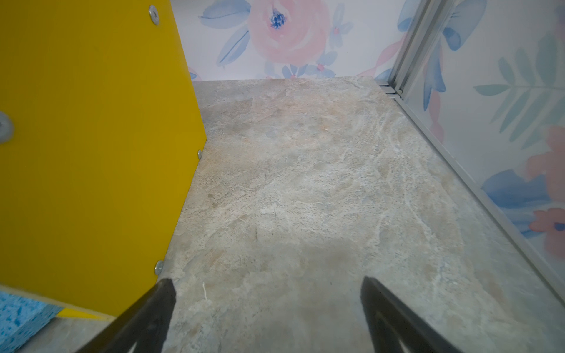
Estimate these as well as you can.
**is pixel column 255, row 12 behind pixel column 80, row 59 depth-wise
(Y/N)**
Y.

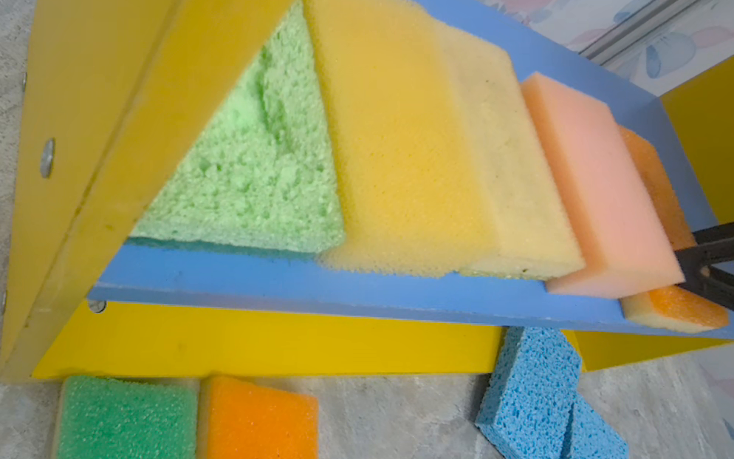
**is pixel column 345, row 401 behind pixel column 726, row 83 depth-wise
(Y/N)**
N.

